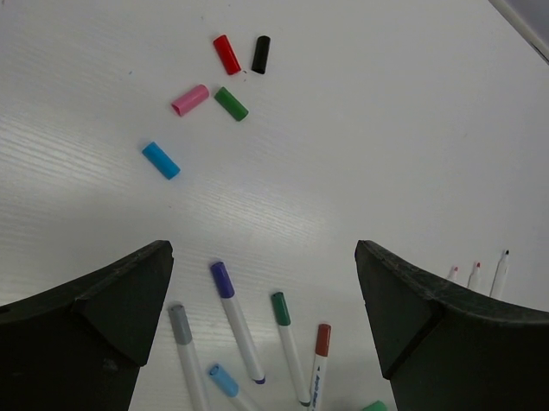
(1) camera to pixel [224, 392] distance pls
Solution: 29.7 cm
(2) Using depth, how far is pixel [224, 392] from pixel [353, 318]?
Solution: 15.4 cm
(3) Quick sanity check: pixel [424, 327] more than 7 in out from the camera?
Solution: no
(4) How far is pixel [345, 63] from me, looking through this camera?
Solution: 35.0 cm
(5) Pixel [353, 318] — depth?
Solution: 36.7 cm
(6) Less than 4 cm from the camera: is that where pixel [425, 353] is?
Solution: no
